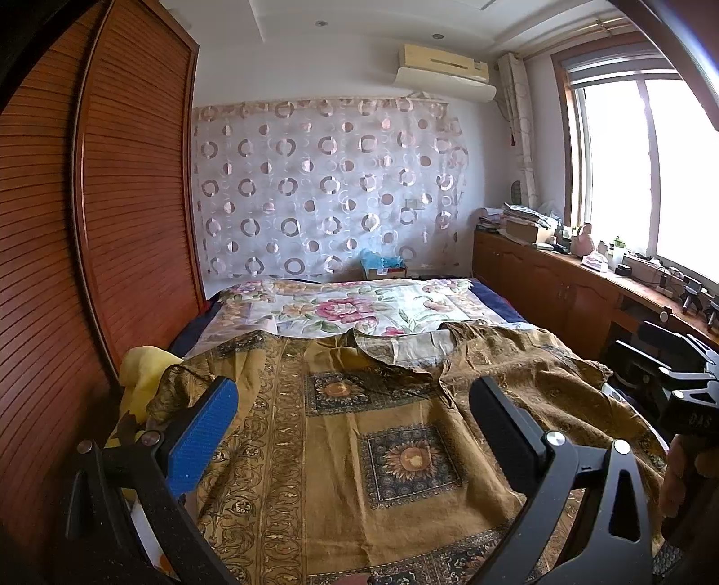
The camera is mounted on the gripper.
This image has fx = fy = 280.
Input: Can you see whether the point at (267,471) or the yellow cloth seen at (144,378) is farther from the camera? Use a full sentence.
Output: When the point at (267,471) and the yellow cloth seen at (144,378) are compared by camera distance, the farther is the yellow cloth seen at (144,378).
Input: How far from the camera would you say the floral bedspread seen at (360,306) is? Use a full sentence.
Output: The camera's distance to the floral bedspread seen at (360,306) comes out to 1.30m.
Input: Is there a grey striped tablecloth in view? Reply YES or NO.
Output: NO.
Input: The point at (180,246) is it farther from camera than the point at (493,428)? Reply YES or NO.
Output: YES.
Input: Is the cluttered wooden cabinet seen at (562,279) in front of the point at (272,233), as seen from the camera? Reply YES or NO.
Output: YES.
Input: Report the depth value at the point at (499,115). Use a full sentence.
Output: The photo places the point at (499,115) at a depth of 1.85m.
